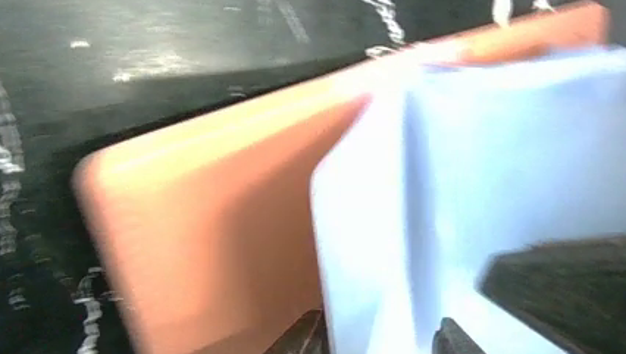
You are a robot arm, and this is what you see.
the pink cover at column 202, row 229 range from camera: 13.7 cm
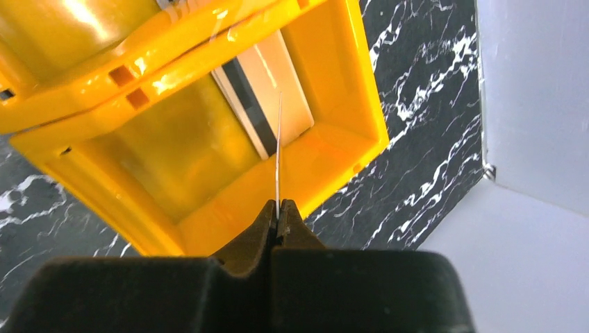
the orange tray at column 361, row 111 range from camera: 20.4 cm
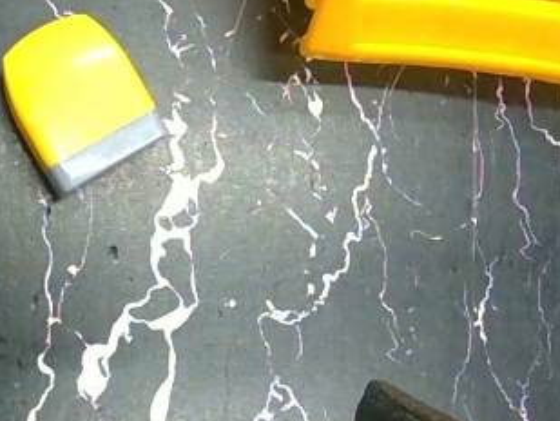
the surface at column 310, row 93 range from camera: 31.3 cm
